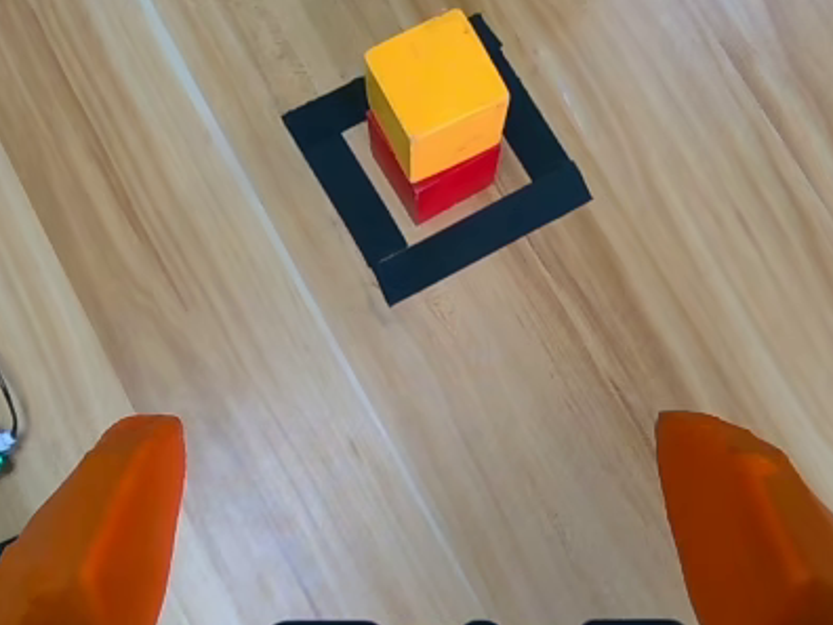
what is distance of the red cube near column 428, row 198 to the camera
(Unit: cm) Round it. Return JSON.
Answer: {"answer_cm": 34}
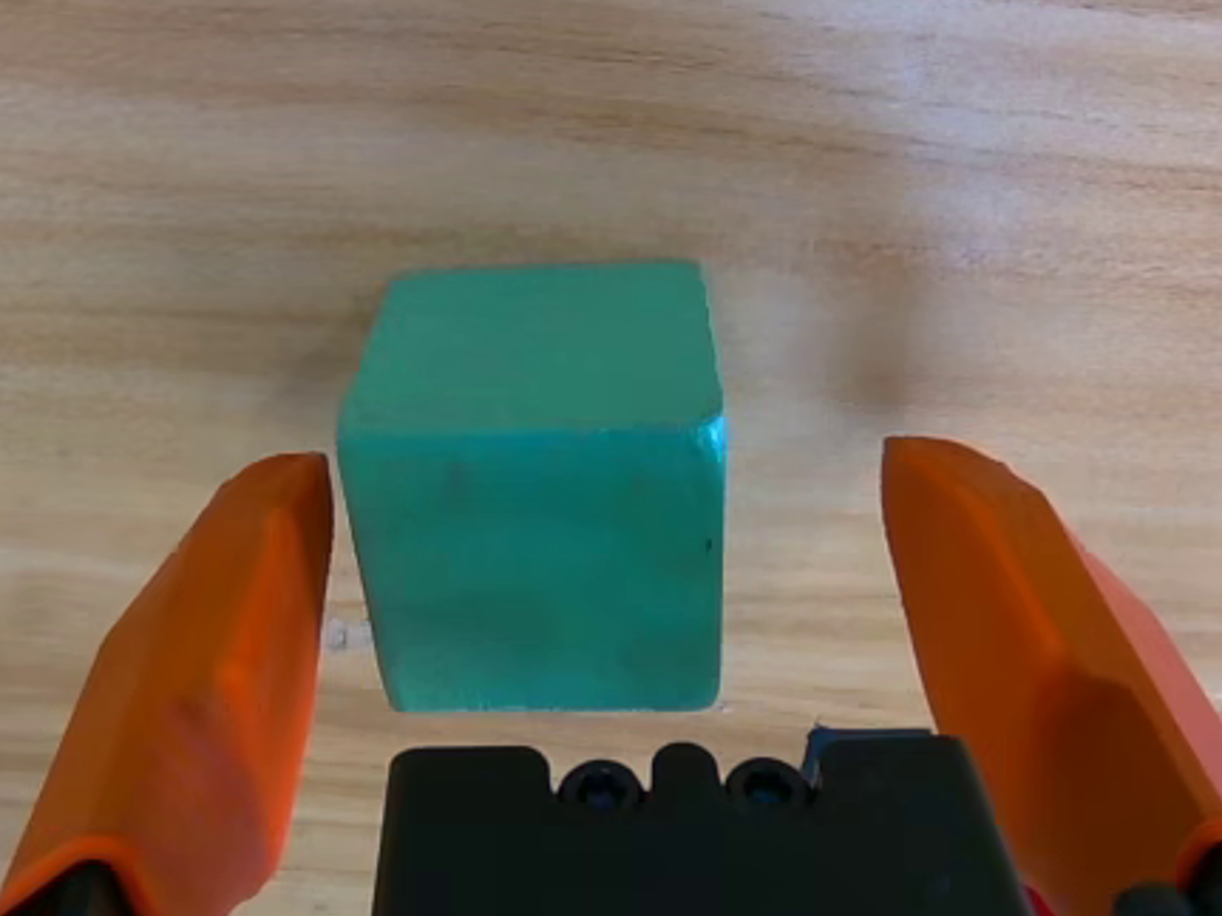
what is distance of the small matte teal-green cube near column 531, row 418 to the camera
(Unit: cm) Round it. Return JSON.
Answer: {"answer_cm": 11}
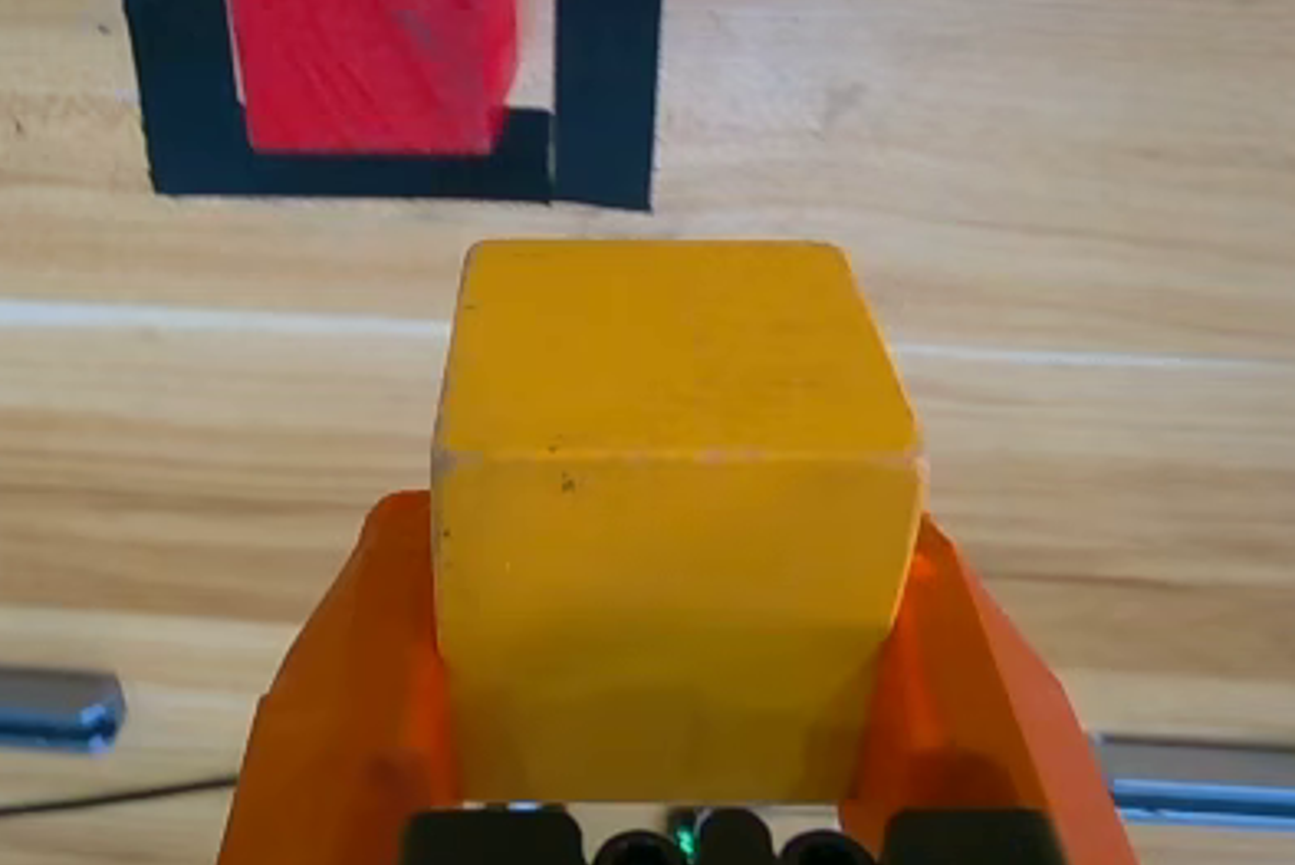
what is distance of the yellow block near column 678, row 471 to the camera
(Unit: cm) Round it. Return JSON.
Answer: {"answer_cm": 10}
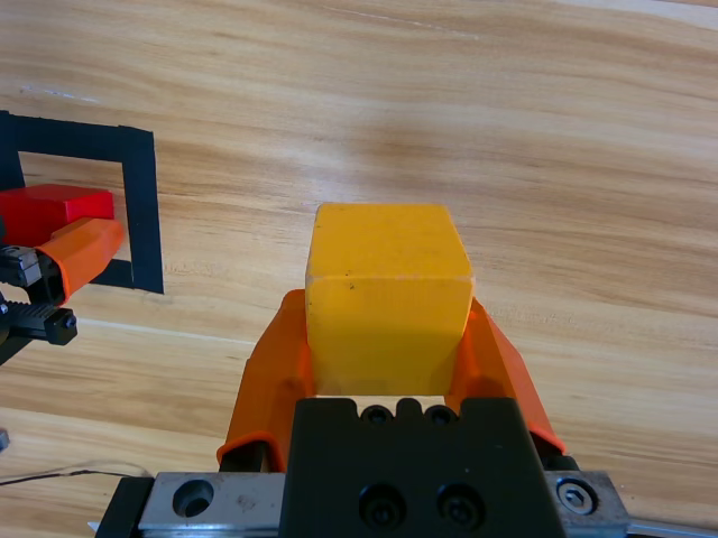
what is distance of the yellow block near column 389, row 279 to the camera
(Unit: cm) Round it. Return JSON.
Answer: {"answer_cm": 10}
